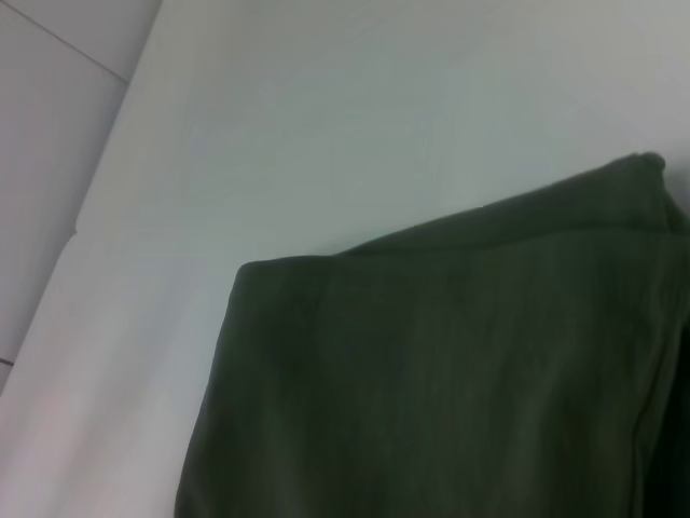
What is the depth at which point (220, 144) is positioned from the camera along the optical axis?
55.8 centimetres

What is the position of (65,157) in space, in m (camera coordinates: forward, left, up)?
(0.794, 0.344, 0.126)

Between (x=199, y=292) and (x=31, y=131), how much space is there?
0.434m

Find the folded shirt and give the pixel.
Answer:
[453, 366]

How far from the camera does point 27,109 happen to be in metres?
0.767

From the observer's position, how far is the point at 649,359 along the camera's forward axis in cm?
19.5

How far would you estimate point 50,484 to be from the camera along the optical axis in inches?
20.38

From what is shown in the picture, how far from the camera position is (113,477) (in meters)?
0.446

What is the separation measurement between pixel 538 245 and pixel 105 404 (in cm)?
39.4

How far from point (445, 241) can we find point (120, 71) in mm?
714

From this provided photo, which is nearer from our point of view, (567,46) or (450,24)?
(567,46)

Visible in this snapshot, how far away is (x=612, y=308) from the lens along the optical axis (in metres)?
0.204

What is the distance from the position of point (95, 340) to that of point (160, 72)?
1.157 ft

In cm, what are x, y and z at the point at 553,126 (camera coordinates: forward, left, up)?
(29.4, -9.0, 6.0)

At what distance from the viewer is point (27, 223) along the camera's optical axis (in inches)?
29.78

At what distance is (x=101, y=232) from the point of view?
0.685 metres

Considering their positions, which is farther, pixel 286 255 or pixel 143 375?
pixel 143 375
